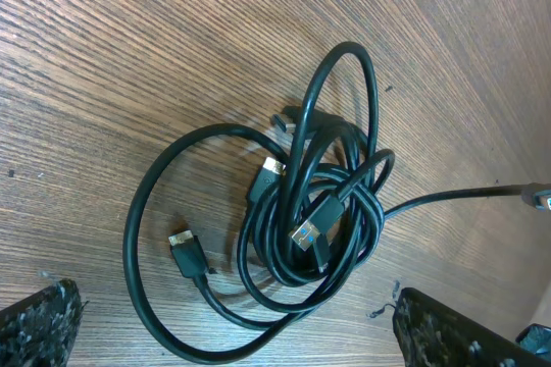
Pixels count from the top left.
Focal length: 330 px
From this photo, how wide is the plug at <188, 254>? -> about 15 mm
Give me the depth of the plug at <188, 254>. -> about 170 mm
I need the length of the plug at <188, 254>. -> about 25 mm
